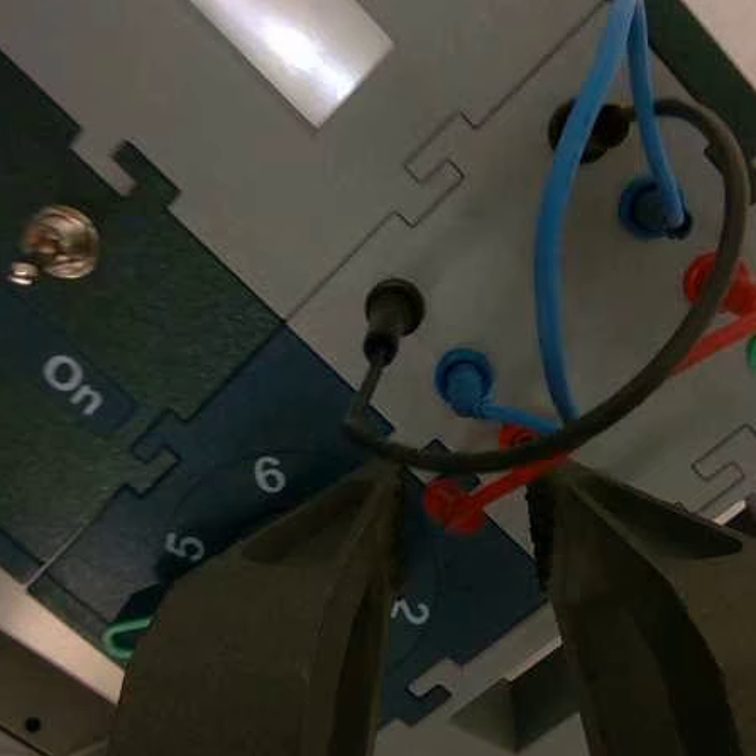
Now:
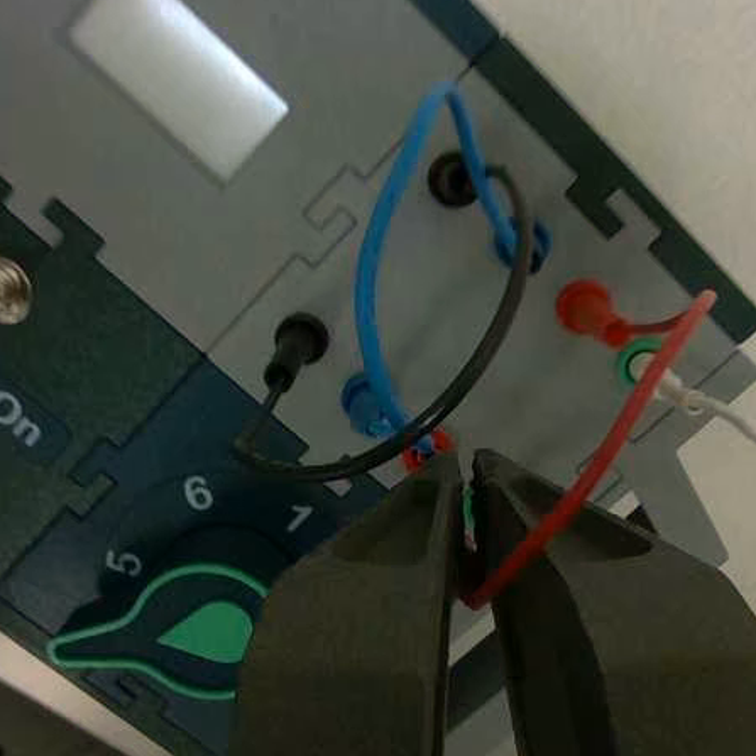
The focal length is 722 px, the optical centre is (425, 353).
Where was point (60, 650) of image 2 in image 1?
[115, 638]
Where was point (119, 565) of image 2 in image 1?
[180, 549]
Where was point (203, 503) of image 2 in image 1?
[274, 486]
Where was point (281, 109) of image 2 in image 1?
[385, 45]
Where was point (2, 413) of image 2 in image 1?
[61, 379]
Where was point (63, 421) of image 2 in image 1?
[126, 390]
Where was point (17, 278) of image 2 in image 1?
[83, 229]
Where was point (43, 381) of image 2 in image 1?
[105, 345]
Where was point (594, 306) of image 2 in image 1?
[733, 281]
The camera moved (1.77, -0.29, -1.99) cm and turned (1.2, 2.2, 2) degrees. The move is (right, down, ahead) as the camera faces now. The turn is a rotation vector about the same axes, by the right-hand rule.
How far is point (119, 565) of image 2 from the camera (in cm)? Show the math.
Match in image 1: (180, 549)
Lens distortion: small
With the camera's turn undone = (180, 549) rotated by (-1.2, -2.2, -2) degrees = (154, 577)
Disparity in x = 154 - 119 = 35 px
Pixels from centre = 154 - 425 = -271 px
Depth = (focal length · move right - pixels from centre · move ahead) / disparity = (722 · 1.77 - (-271) · (-1.99)) / 35 = (1277.94 - 539.29) / 35 = 738.65 / 35 = 21.1 cm
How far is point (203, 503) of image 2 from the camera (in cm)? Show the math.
Match in image 1: (274, 486)
Lens distortion: small
With the camera's turn undone = (274, 486) rotated by (-1.2, -2.2, -2) degrees = (249, 509)
Disparity in x = 249 - 203 = 46 px
Pixels from centre = 249 - 425 = -176 px
Depth = (focal length · move right - pixels from centre · move ahead) / disparity = (722 · 1.77 - (-176) · (-1.99)) / 46 = (1277.94 - 350.24) / 46 = 927.7 / 46 = 20.2 cm
